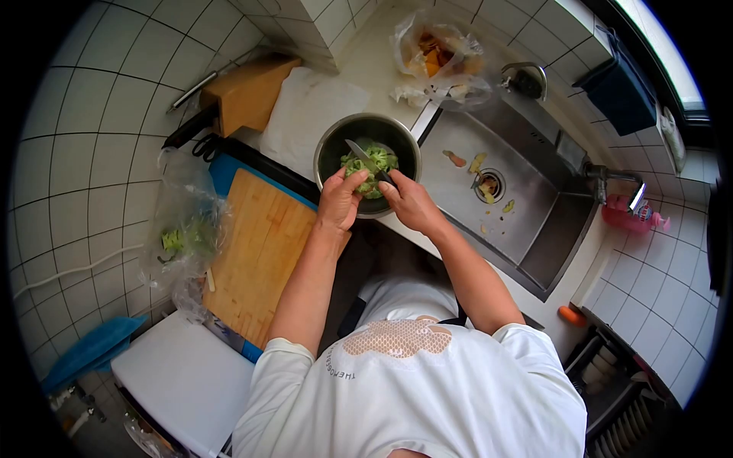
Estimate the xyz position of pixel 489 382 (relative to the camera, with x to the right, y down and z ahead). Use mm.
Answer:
(129, 154, 189)

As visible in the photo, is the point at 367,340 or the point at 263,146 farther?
the point at 263,146

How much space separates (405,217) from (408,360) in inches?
7.65

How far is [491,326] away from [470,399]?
0.160 metres

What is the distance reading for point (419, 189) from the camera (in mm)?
343

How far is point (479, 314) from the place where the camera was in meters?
0.318

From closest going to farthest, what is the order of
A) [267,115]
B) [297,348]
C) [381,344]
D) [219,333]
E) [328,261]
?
[381,344]
[297,348]
[328,261]
[267,115]
[219,333]

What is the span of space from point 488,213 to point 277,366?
2.239ft

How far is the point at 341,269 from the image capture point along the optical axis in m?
1.188

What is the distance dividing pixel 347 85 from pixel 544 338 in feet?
2.029

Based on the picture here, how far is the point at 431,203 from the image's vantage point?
0.339 m

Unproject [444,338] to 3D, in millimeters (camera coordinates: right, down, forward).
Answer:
(97, 127, 266)

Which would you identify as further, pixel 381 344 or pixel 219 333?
pixel 219 333

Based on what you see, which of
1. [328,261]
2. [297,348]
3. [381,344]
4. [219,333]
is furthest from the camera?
[219,333]

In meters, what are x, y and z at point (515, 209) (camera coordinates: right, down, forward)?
(0.484, -0.091, 0.655)

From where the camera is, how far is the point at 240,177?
480 mm

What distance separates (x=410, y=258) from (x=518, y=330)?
822mm

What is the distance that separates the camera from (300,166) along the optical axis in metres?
0.514

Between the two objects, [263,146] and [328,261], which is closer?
[328,261]

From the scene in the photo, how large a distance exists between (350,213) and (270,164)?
10.74 inches

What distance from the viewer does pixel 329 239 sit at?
1.170 feet

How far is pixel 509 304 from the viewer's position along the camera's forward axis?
30.7cm

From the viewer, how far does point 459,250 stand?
0.317 meters
